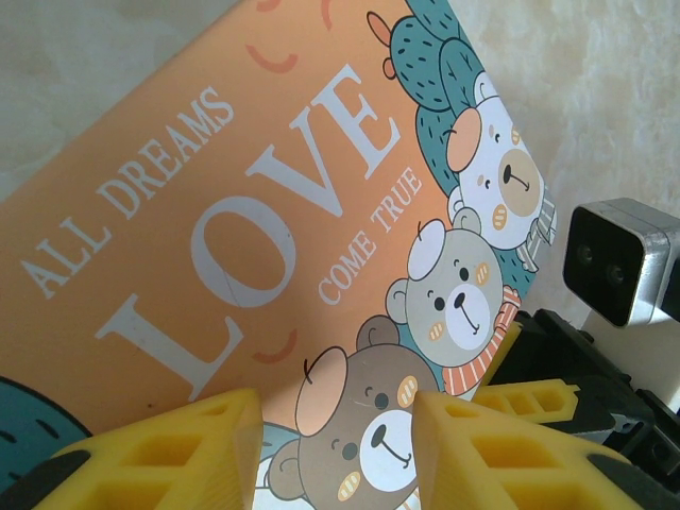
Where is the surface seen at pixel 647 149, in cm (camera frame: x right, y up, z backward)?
(28.7, 9.9, -37.6)

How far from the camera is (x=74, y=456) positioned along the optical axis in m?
0.063

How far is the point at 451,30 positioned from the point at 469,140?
3.3 cm

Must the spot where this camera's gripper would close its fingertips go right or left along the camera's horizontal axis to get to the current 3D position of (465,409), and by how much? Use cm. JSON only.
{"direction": "right", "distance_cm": 2.5}

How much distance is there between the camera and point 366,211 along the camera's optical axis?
0.359 feet

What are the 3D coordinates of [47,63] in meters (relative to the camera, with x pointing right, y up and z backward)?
(-0.089, 0.061, -0.129)

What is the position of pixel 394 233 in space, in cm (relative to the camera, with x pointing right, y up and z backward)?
(1.7, 0.7, -11.5)

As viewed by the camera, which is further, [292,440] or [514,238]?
[514,238]

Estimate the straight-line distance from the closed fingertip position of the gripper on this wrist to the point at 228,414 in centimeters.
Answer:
2.7

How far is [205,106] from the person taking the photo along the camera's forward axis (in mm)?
85

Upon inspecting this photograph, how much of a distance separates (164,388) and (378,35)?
0.099 metres

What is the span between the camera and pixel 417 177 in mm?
119

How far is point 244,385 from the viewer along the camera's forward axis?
9.3 centimetres

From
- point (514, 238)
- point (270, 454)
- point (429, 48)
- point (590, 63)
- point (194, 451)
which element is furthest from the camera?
point (590, 63)

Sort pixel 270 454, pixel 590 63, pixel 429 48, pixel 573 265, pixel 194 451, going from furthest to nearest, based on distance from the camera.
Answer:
1. pixel 590 63
2. pixel 573 265
3. pixel 429 48
4. pixel 270 454
5. pixel 194 451

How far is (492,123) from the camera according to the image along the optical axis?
5.38 inches

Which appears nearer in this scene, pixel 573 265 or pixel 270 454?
pixel 270 454

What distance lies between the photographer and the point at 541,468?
61 millimetres

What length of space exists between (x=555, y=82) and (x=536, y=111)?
0.033m

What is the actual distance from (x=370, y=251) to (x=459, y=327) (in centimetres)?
4.4

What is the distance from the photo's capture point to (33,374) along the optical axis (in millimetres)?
71

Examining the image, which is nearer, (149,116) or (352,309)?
(149,116)

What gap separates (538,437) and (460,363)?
65 millimetres

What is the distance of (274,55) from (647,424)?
0.174 metres

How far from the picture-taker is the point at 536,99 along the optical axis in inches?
10.82

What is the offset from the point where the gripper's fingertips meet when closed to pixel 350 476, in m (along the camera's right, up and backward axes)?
(0.004, -0.024, -0.017)

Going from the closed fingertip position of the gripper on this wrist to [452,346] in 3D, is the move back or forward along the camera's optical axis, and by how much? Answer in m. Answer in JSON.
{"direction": "forward", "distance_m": 0.037}
